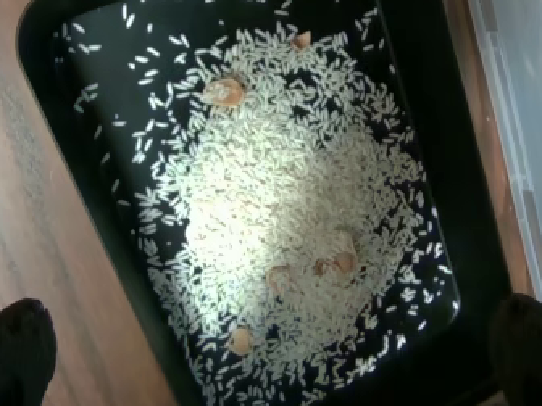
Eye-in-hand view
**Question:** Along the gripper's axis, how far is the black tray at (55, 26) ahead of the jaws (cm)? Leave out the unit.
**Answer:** 15.8

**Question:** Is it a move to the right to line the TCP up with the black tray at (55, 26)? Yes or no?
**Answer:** No.

